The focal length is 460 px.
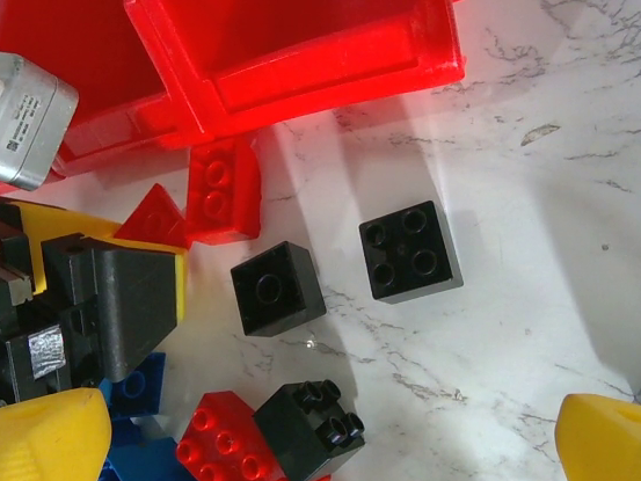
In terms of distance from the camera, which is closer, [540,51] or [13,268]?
[13,268]

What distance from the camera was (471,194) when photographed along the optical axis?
18.4cm

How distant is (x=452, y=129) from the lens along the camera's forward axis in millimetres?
194

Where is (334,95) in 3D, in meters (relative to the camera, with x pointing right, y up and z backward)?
(0.006, 0.060, -0.190)

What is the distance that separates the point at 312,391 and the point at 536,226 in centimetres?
10.6

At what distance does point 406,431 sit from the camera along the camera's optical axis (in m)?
0.18

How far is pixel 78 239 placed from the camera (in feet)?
0.60

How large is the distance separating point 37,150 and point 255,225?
95mm

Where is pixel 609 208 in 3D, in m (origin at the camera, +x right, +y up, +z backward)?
(0.103, 0.012, -0.159)

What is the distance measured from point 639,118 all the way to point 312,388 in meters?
0.16

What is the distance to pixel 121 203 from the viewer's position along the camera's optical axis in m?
0.29

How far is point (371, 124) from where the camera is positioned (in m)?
0.21

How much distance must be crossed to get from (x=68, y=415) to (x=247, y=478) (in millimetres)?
116

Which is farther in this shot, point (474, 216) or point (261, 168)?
point (261, 168)

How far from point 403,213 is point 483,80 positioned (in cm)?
7.3

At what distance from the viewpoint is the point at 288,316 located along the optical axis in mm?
186

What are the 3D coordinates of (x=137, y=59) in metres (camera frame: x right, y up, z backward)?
(-0.125, 0.124, -0.312)

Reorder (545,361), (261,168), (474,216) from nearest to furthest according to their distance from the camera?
(545,361) < (474,216) < (261,168)

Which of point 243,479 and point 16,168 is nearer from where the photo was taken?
point 16,168

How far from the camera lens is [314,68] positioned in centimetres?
18.7

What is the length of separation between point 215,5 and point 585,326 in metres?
0.21

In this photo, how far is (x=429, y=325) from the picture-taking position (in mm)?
181

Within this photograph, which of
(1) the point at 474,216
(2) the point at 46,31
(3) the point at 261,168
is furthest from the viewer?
(2) the point at 46,31
